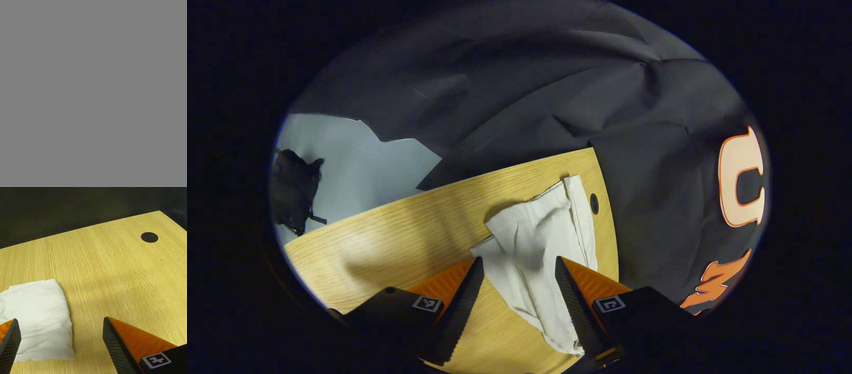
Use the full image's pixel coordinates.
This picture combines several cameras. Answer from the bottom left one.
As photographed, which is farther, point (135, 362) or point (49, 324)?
point (49, 324)

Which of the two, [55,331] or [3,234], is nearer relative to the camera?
[55,331]

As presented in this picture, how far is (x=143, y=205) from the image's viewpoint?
0.503 m

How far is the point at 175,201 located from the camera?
513 millimetres

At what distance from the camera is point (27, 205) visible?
15.37 inches

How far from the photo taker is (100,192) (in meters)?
0.417

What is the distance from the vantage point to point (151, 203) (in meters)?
0.505

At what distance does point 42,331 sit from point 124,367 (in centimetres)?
23.0

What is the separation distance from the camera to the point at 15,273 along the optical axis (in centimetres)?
46.0

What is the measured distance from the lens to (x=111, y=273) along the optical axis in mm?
416

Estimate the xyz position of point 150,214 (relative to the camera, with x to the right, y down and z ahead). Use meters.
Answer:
(0.223, -0.260, 0.548)

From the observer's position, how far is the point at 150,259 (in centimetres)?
42.8

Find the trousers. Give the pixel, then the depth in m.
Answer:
(13,314), 0.328 m

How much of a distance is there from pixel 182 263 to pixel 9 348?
0.434 m

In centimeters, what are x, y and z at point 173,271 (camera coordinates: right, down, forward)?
(20.5, -1.6, 39.0)

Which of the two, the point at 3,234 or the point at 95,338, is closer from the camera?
the point at 95,338

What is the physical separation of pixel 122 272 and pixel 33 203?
0.321 meters

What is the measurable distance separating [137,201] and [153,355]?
531 mm
